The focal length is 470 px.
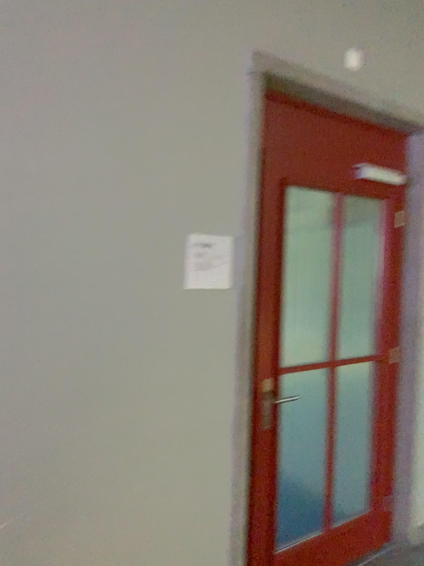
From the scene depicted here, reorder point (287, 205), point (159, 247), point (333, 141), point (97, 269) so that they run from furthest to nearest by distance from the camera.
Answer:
point (287, 205) > point (333, 141) > point (159, 247) > point (97, 269)

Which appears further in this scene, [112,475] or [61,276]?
[112,475]

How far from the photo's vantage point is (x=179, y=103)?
5.67ft

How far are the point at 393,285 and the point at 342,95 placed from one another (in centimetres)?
121

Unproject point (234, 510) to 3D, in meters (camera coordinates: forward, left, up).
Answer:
(1.95, -0.10, -0.97)

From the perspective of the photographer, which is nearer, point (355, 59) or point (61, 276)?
point (61, 276)

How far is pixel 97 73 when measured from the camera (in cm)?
154

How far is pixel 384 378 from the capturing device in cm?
278

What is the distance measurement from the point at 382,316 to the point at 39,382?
210 cm

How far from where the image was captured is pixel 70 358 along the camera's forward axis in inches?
60.2

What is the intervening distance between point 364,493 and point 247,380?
4.45ft

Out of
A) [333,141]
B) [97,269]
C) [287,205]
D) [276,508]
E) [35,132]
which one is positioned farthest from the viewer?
[287,205]

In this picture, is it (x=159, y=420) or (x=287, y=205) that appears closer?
(x=159, y=420)

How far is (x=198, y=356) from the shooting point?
1827 mm

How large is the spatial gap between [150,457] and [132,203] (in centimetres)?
92

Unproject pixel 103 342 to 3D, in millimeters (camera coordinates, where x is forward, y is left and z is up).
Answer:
(1595, 365, -224)

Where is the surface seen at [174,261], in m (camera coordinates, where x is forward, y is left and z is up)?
(1.75, 0.14, 0.06)

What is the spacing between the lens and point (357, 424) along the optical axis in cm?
288

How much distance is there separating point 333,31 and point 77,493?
88.2 inches

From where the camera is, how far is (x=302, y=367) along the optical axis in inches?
89.6

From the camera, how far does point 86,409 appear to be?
1563mm

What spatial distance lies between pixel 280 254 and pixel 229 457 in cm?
90

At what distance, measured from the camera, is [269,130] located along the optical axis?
2080 mm
